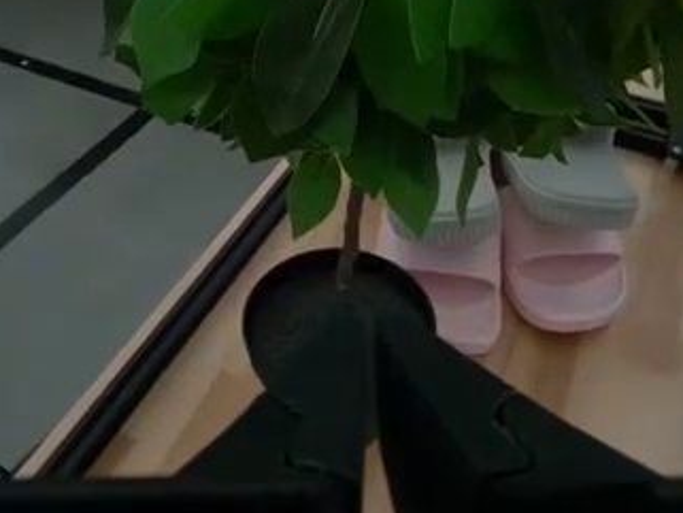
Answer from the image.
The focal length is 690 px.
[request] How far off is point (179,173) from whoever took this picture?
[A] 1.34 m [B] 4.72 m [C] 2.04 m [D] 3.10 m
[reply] [C]
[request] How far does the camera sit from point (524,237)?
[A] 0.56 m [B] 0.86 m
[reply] [A]
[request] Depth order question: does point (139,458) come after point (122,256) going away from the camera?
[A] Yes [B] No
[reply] [B]
